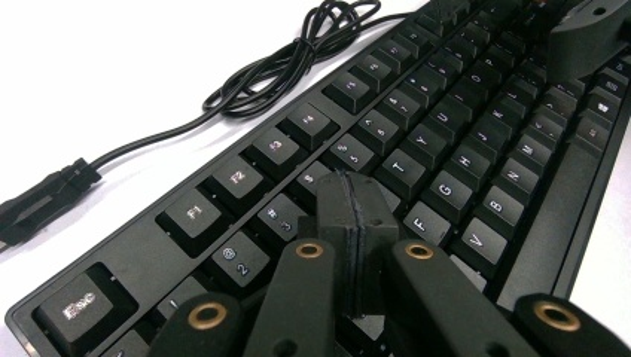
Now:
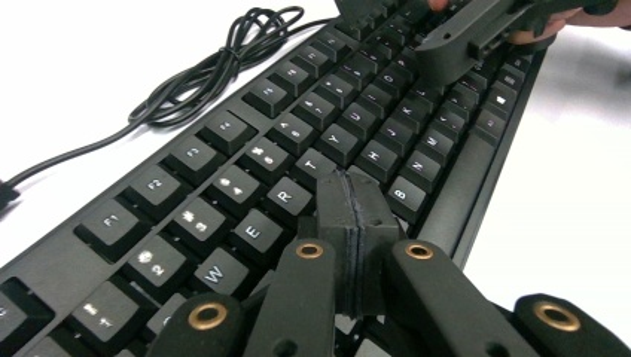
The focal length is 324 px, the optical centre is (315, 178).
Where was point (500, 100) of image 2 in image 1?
[602, 107]
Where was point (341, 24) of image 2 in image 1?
[422, 18]
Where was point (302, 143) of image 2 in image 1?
[388, 143]
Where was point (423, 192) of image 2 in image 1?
[521, 206]
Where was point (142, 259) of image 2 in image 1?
[225, 256]
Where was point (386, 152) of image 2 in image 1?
[477, 158]
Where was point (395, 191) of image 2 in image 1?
[490, 202]
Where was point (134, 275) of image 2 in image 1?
[216, 272]
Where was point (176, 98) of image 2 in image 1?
[250, 88]
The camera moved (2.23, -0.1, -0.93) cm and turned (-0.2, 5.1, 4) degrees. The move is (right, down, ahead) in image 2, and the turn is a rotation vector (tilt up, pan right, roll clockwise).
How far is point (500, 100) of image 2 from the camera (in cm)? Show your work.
In image 1: (602, 107)
Lens distortion: small
Corrected for the turn = (602, 107) rotated by (0.2, -5.1, -4) degrees = (549, 93)
Parallax in x = 549 - 500 = 49 px
Pixels from centre = 549 - 315 = 234 px
Depth = (focal length * move right - pixels from centre * move ahead) / parallax = (324 * 2.23 - 234 * (-0.93)) / 49 = (722.52 - (-217.62)) / 49 = 940.14 / 49 = 19.2 cm
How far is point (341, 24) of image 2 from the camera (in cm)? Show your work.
In image 1: (422, 18)
Lens distortion: small
Corrected for the turn = (422, 18) rotated by (0.2, -5.1, -4) degrees = (380, 14)
Parallax in x = 380 - 341 = 39 px
Pixels from centre = 380 - 315 = 65 px
Depth = (focal length * move right - pixels from centre * move ahead) / parallax = (324 * 2.23 - 65 * (-0.93)) / 39 = (722.52 - (-60.45)) / 39 = 782.97 / 39 = 20.1 cm
